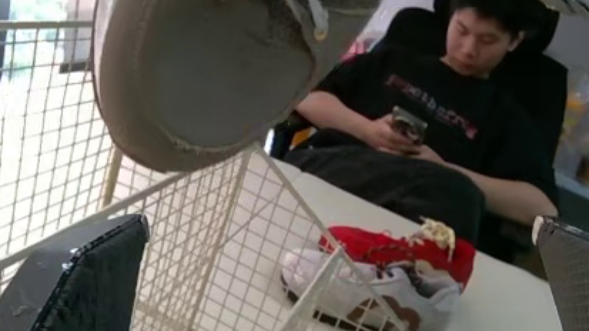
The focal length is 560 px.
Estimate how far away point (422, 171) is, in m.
0.91
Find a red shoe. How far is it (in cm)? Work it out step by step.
Position in the image: (435, 248)
Opposite edges: (334, 226), (474, 260)
Span in pixels = sqrt((474 - 334)^2 + (260 - 226)^2) = 144 px
Real span ≈ 15.4 cm
Depth = focal length * real span / span in pixels = 560 * 15.4 / 144 = 59.9 cm
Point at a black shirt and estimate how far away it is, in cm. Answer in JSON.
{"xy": [457, 102], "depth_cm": 125.1}
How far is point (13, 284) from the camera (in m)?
0.07
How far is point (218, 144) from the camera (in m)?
0.23
